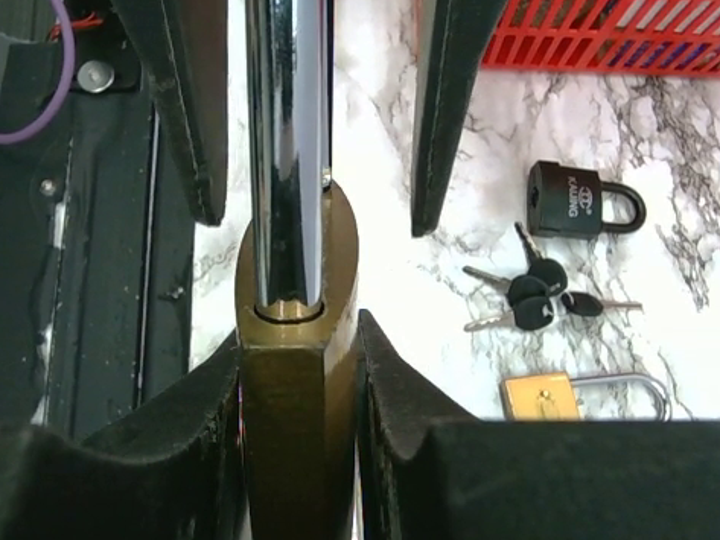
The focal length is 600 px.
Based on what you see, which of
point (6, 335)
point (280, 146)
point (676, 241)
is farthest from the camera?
point (676, 241)

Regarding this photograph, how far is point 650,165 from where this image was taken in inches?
19.17

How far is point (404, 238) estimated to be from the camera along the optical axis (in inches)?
18.01

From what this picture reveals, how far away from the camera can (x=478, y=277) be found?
0.45m

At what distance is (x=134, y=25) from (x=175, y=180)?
0.38 metres

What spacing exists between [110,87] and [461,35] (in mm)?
447

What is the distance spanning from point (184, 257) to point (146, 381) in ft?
0.31

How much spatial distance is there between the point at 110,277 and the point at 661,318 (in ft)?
1.35

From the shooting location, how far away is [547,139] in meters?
0.49

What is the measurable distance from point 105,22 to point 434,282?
352mm

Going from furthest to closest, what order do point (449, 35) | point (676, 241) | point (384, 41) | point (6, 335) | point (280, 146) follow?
point (384, 41), point (676, 241), point (6, 335), point (449, 35), point (280, 146)

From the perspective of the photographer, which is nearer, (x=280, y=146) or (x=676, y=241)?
(x=280, y=146)

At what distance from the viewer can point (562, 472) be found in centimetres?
3.4

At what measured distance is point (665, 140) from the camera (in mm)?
494

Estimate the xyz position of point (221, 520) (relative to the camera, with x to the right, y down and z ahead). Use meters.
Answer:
(-0.019, 0.035, 0.083)

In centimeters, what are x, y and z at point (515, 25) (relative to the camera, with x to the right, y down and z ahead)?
(11.3, -17.9, 43.2)

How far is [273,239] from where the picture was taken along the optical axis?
66 millimetres

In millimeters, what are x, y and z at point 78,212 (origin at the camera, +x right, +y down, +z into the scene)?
(-217, -45, 448)

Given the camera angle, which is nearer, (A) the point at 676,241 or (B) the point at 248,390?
(B) the point at 248,390

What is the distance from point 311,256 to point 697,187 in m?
0.50

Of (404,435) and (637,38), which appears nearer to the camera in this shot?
(404,435)

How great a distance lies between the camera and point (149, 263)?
0.45m

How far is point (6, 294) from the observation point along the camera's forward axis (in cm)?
42.7
